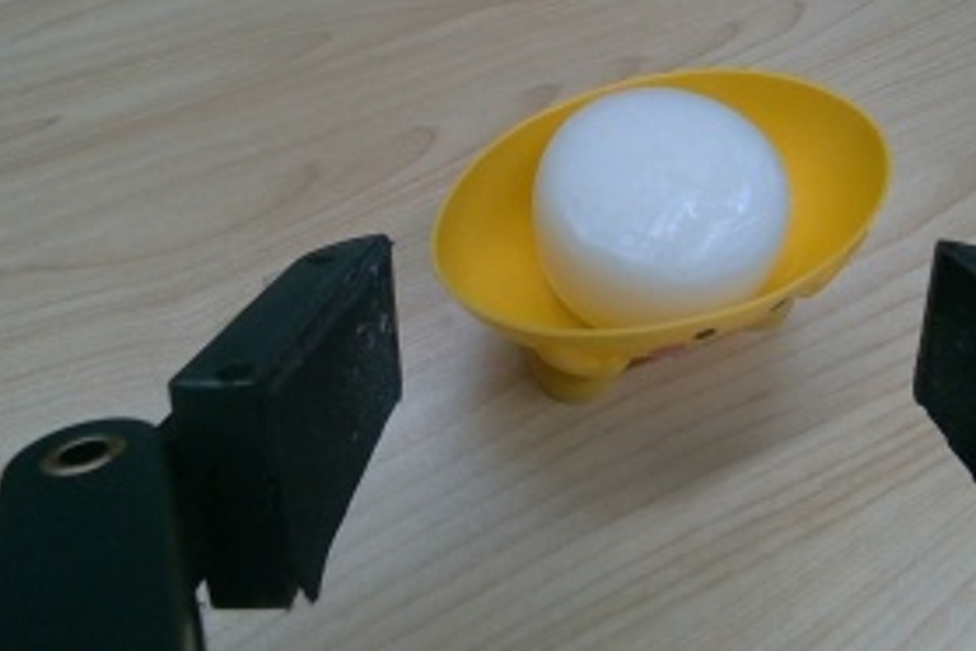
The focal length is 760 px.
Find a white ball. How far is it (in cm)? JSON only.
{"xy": [659, 201], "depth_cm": 18.2}
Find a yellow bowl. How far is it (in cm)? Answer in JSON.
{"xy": [823, 173], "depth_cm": 21.9}
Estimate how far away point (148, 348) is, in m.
0.221
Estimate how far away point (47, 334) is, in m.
0.222
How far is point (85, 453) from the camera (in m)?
0.064
